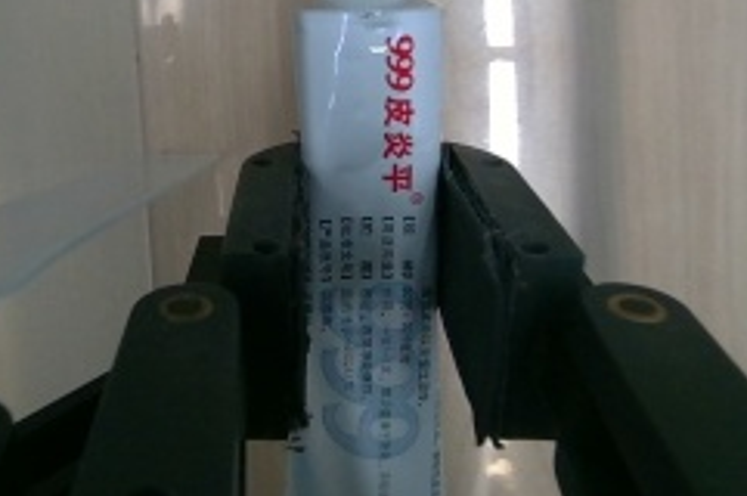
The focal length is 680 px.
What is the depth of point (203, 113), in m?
0.136
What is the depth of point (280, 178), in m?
0.093
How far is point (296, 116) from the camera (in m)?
0.136
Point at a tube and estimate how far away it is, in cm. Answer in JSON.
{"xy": [364, 460], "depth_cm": 9.5}
